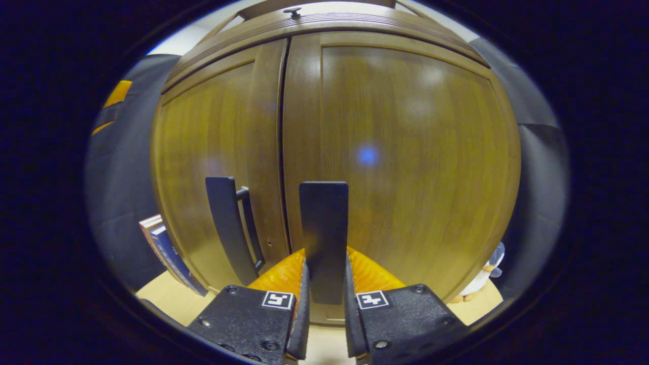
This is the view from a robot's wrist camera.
**Question:** Depth of the spot at column 361, row 278 from the viewer? Report lengths in centimetres.
**Answer:** 8.5

**Question:** Is the spot at column 406, row 207 more than 7 cm from where the picture was taken?
**Answer:** yep

**Question:** Measure the spot at column 406, row 207 to the spot at column 299, row 228, straight line. Report lengths in centimetres.
**Answer:** 9.8

**Question:** Of the spot at column 352, row 108 and the spot at column 299, row 228, which sits deeper in the scene?
**Answer:** spot at column 299, row 228

**Question:** Figure out whether the spot at column 209, row 102 or the spot at column 341, row 224 is nearer the camera.
**Answer:** spot at column 341, row 224

**Question:** Estimate depth: the spot at column 453, row 165. Report lengths in centimetres.
**Answer:** 10.8

